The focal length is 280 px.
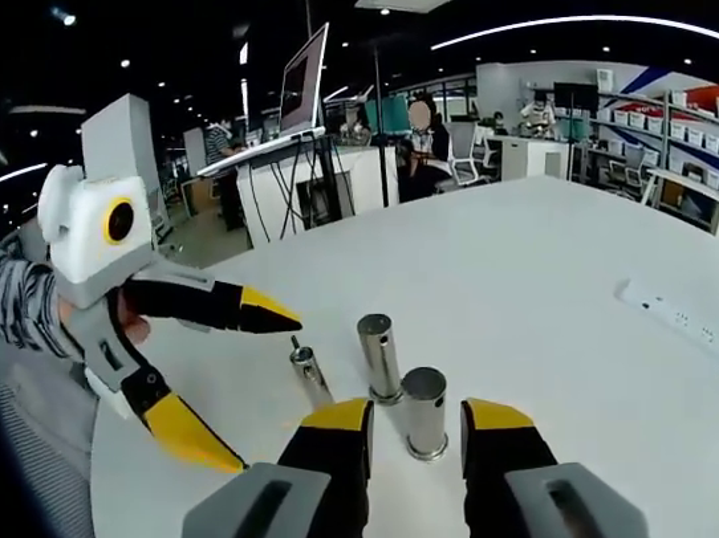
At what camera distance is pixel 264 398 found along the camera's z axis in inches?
7.47

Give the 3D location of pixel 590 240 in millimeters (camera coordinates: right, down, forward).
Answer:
(356, -49, 327)

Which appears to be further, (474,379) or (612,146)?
(612,146)

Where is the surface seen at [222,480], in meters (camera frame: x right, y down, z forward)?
(-0.096, 0.133, 0.127)

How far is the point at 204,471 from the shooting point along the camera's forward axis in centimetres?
13.2

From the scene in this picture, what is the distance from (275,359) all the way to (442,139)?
2.314 m

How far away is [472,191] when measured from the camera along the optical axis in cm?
61.3

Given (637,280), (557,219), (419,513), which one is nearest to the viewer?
(419,513)

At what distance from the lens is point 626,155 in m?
2.622

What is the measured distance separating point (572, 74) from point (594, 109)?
2.095 m

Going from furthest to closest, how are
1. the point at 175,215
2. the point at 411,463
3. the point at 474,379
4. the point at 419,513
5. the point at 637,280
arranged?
the point at 175,215 > the point at 637,280 > the point at 474,379 > the point at 411,463 > the point at 419,513

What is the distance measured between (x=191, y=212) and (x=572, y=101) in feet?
20.295

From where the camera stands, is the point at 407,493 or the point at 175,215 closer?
the point at 407,493

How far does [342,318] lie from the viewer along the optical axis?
26.4 cm

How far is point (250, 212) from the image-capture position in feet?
6.129

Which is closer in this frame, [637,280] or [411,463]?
[411,463]

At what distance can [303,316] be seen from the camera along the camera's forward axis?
0.909ft

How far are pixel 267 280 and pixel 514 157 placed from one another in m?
3.307

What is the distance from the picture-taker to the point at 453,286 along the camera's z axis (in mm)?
282

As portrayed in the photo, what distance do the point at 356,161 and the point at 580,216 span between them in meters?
1.711

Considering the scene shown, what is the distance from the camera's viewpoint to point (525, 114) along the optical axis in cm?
330.6

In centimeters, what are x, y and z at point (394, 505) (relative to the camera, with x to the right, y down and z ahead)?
(1.3, 12.5, 10.9)

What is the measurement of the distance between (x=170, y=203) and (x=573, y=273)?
574.0cm
